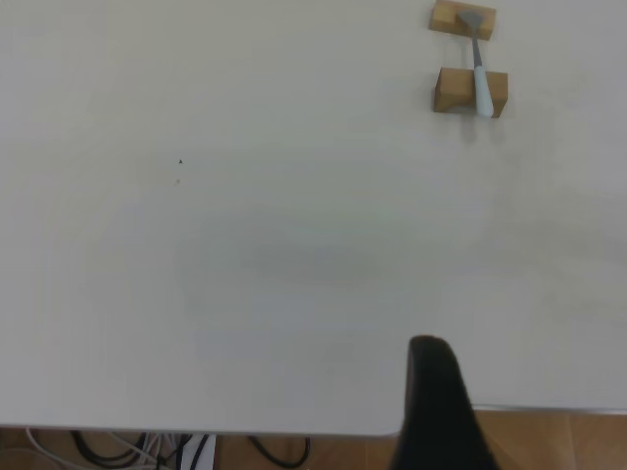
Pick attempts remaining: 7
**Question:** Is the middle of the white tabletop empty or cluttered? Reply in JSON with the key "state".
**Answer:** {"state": "empty"}

**Question:** How much is the distance from the point at (545, 318) to the brownish floor @ (553, 440) in cm?
**Answer:** about 104.0cm

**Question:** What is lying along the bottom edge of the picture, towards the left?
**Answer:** Some cables

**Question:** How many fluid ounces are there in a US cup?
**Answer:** 8 fluid ounces

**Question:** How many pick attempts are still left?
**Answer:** 7 attempts

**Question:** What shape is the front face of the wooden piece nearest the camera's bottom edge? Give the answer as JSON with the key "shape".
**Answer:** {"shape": "rectangular"}

**Question:** Depth of the point at (42, 318) from the viewer in cm?
**Answer:** about 50.5cm

